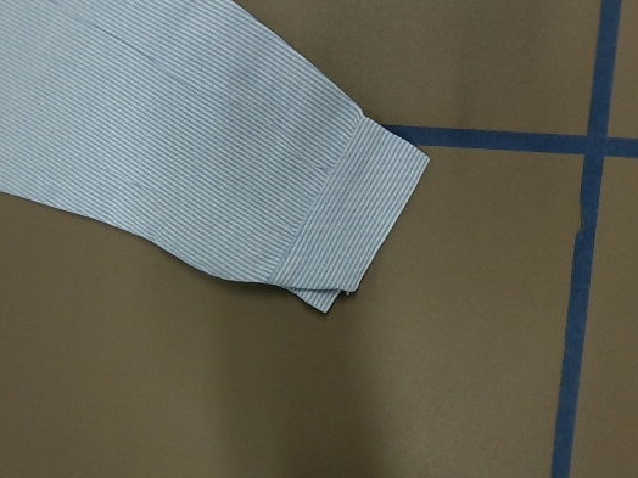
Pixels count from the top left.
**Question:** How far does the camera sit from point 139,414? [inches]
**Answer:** 13.4 inches.

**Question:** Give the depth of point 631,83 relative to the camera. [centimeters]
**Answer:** 29.4 centimeters.

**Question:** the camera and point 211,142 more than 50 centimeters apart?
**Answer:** No.

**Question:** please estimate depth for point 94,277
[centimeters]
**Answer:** 33.6 centimeters.

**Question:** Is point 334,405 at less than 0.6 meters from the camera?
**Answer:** Yes.

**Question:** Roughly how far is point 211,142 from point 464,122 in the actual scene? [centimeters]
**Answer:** 14.2 centimeters.

